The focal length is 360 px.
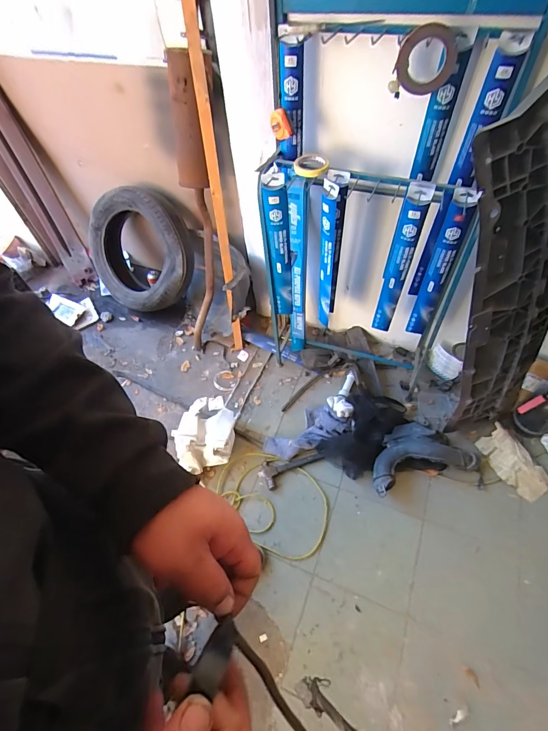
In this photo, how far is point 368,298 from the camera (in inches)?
59.58

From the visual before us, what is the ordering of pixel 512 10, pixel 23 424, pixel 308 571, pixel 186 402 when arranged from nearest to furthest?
pixel 23 424
pixel 512 10
pixel 308 571
pixel 186 402

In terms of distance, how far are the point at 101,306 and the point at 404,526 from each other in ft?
5.798

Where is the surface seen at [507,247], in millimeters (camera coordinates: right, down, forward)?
(600, -302, 931)

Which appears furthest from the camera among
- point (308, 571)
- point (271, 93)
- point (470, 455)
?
point (470, 455)

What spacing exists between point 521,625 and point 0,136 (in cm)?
266.7

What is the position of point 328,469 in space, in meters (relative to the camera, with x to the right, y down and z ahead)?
(0.208, 0.395, 1.371)

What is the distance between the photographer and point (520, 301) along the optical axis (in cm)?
104.5

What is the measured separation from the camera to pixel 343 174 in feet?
3.191

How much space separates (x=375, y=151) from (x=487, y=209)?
425mm

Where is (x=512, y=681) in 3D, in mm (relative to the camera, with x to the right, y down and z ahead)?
(665, 881, 1010)

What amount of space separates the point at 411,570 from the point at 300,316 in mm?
971

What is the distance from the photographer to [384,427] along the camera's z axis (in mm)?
1392

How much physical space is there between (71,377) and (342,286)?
4.401 feet

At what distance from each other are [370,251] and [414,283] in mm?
198

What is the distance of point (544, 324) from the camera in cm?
117.7

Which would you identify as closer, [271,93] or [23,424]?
[23,424]

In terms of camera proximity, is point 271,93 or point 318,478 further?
point 318,478

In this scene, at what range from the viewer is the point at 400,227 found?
3.281 ft

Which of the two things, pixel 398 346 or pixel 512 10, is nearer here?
pixel 512 10

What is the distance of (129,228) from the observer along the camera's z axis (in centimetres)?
180.5

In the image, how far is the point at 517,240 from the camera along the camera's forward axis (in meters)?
0.919

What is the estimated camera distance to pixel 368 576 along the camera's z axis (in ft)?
3.817
